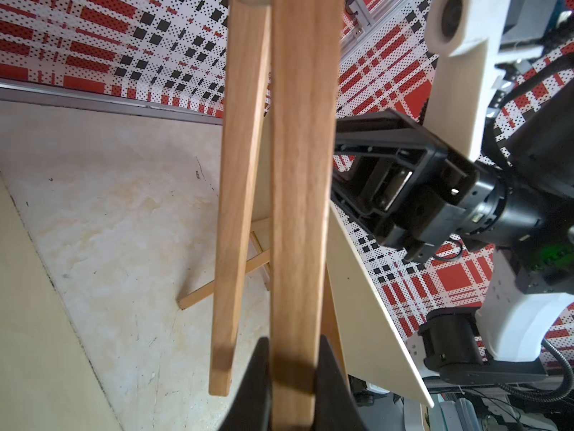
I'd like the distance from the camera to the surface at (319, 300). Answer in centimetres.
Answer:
Around 6.7 cm.
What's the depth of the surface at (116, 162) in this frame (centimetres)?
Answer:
I'd say 46.3 cm.
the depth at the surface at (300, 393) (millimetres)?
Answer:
That's 72 mm.
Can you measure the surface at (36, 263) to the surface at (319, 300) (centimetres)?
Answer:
~42.7 cm
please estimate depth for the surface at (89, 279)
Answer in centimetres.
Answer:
About 36.9 cm.
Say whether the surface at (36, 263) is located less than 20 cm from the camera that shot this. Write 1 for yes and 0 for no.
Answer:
0
